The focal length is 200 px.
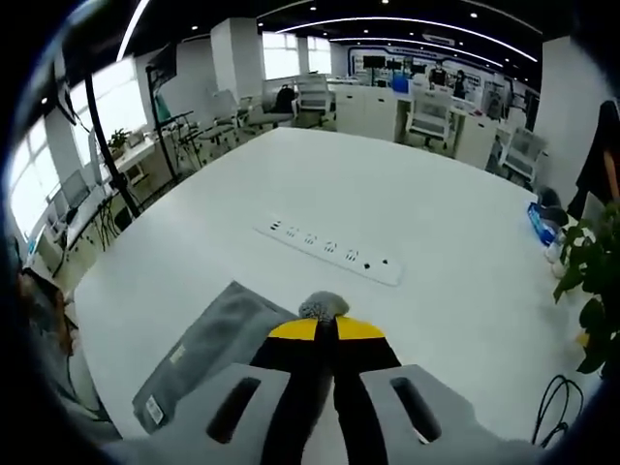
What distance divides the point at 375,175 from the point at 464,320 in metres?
0.43

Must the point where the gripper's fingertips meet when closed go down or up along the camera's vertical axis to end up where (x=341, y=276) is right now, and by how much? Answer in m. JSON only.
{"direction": "down", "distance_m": 0.027}

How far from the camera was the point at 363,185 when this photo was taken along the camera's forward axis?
1.683 feet

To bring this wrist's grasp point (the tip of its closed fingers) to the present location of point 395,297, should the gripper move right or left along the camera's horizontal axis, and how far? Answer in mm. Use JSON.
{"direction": "right", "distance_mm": 104}

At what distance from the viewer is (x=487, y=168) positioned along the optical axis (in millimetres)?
1808

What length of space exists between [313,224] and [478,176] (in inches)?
23.99

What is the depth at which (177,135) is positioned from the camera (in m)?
1.58

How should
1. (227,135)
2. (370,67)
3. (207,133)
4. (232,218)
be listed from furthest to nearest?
(370,67)
(227,135)
(207,133)
(232,218)

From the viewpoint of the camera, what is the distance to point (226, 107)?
102.03 inches

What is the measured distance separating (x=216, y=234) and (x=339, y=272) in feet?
0.91

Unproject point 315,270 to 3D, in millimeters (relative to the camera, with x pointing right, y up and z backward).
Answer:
(-9, -74, -334)

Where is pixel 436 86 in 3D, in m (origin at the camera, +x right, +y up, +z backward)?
(1.599, 1.932, -2.011)

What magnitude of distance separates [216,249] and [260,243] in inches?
3.79

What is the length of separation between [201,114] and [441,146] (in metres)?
4.63

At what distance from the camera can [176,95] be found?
2.78 meters

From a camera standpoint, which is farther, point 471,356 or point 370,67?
point 370,67

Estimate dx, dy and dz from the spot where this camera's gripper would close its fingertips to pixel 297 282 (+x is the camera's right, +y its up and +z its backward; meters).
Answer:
(-0.048, -0.036, -0.192)

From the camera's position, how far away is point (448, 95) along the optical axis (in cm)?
161.0

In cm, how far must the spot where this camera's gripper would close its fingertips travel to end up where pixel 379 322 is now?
17.3

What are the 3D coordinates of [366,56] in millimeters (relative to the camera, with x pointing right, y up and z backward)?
(1184, 4398, -3866)

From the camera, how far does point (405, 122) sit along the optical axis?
2.32 metres

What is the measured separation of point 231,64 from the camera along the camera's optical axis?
2.71 meters

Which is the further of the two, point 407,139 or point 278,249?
point 407,139

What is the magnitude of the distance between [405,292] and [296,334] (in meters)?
0.26

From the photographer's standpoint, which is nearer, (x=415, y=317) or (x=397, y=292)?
(x=415, y=317)

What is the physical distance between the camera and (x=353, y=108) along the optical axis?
2200 mm

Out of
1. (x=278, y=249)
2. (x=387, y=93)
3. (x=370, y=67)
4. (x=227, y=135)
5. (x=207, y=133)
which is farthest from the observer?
(x=370, y=67)
